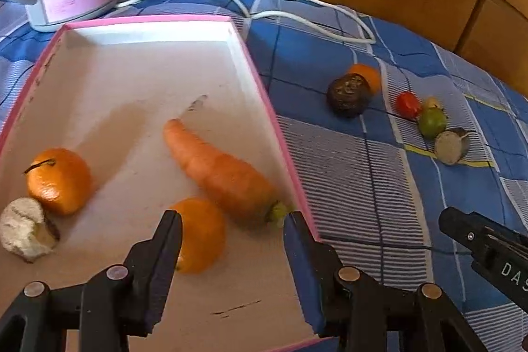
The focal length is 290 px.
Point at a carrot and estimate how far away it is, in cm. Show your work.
Position in the image: (229, 180)
Edge pixels: (206, 193), (235, 157)
Size in the image = √((235 - 206)² + (193 - 157)²) = 46 px
Real size ≈ 2.6 cm
Distance from the camera = focal length · real size / size in the image = 290 · 2.6 / 46 = 16.4 cm
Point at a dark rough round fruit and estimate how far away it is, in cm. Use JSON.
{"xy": [349, 94], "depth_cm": 23.6}
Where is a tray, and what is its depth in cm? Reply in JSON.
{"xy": [100, 94], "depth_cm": 22.3}
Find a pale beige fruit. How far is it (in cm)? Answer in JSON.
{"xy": [27, 233], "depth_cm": 11.3}
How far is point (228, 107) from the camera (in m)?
0.229
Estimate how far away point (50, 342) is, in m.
0.049
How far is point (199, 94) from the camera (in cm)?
23.6
